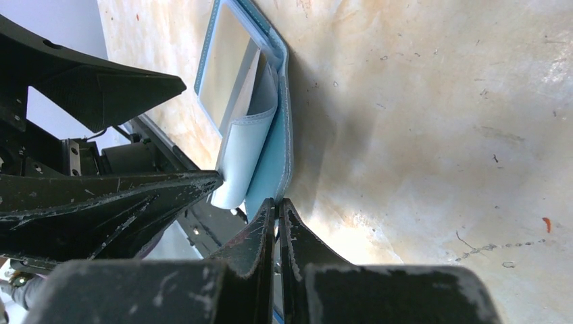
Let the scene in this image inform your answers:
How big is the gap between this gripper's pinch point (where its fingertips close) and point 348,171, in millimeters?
40

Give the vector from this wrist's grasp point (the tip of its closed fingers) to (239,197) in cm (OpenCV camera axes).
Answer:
(-2.6, 0.1, 3.9)

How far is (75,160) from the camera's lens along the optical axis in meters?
0.195

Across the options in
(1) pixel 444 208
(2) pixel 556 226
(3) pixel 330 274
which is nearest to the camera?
(3) pixel 330 274

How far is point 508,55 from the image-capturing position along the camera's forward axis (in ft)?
0.296

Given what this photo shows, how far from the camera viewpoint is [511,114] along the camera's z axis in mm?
93

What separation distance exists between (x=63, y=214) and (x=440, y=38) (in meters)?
0.169

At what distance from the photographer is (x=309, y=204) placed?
0.184m

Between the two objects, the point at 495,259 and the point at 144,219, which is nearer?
the point at 495,259

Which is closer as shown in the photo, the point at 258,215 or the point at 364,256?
the point at 258,215

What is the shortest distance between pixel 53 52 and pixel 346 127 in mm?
174

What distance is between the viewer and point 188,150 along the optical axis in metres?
0.330

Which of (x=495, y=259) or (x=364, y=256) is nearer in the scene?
(x=495, y=259)

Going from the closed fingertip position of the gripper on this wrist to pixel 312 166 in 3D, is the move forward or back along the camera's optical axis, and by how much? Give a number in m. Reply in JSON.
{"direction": "forward", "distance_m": 0.025}

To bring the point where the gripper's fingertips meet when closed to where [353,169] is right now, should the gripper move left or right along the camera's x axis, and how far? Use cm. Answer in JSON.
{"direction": "right", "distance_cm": 3.8}

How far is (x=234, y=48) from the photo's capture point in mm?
191

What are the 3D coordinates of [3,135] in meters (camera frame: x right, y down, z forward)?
(-0.146, -0.015, 0.149)

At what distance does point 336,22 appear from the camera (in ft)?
0.445

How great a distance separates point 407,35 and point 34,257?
0.175 metres

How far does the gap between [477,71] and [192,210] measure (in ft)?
1.052

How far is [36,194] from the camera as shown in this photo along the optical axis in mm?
112

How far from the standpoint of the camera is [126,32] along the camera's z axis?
15.78 inches

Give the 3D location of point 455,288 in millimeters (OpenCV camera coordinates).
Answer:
(18, 14, 32)

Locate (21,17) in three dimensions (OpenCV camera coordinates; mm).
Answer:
(-432, -239, 472)

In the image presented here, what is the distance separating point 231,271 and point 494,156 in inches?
4.01

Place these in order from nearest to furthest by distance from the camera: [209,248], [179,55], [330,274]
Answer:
[330,274] < [179,55] < [209,248]
